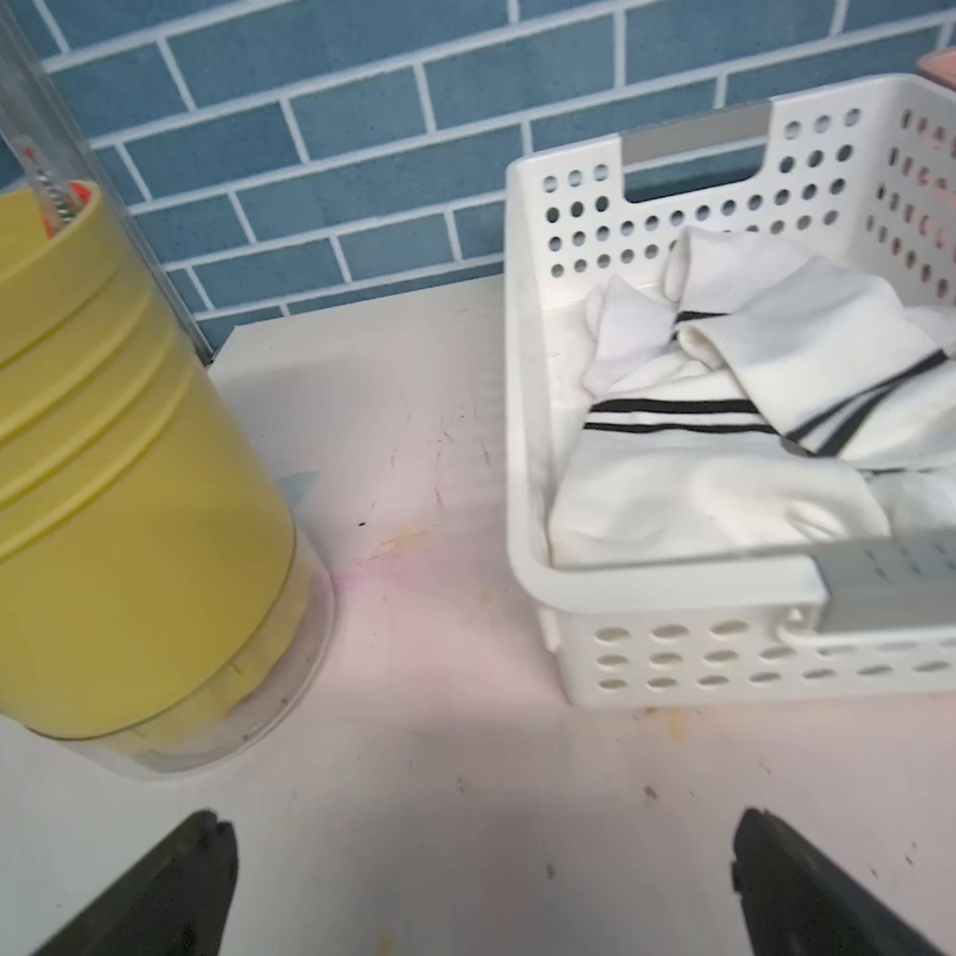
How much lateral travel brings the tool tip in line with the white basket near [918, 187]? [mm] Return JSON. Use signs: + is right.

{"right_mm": 219}

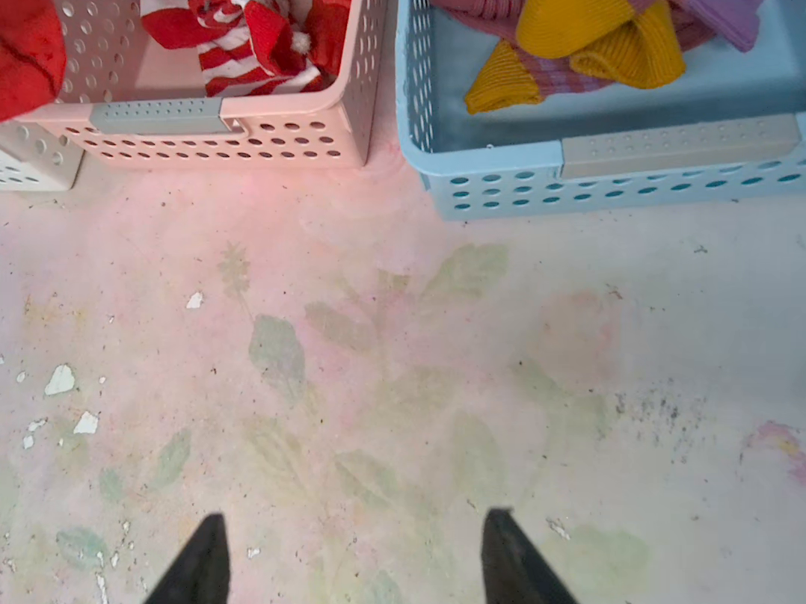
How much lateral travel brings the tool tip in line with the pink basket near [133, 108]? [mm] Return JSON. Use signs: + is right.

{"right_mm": -114}

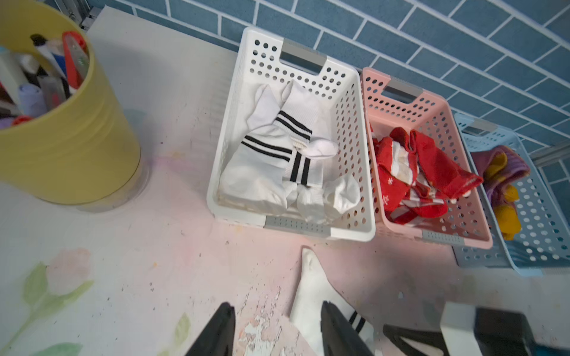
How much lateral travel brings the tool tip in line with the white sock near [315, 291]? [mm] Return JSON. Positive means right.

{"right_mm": 53}

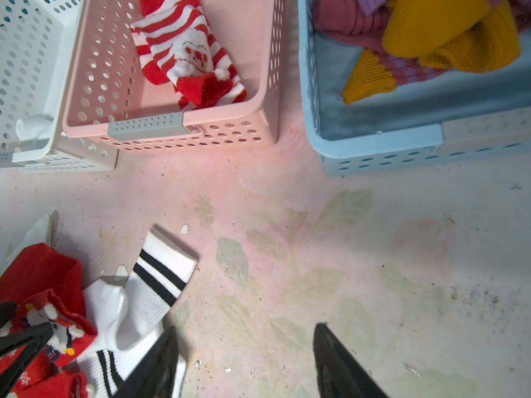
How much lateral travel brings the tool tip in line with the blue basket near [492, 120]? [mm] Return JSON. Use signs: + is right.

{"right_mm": 122}

